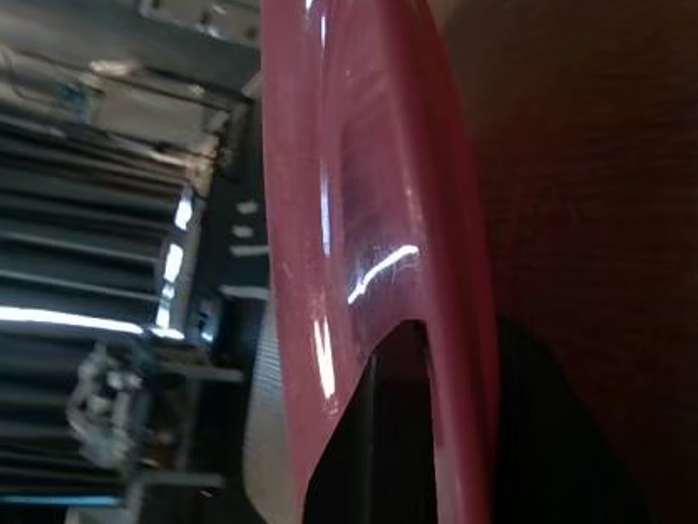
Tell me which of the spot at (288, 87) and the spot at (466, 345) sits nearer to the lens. spot at (466, 345)
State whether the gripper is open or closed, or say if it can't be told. It can't be told for certain, because the pink object hides part of the gripper.
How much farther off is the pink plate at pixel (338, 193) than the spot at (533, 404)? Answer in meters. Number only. 0.117
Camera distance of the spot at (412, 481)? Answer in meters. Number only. 0.068
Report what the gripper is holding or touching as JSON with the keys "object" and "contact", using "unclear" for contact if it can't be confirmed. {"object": "glossy pink curved object", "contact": "unclear"}
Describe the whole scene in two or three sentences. A glossy pink, curved object fills the middle of the view very close to the camera, with dark gripper parts near the bottom. A dark brown surface is on the right. The blurry background on the left appears tilted and shows dark horizontal ridges and bright reflections.
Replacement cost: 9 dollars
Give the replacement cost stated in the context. 9 dollars
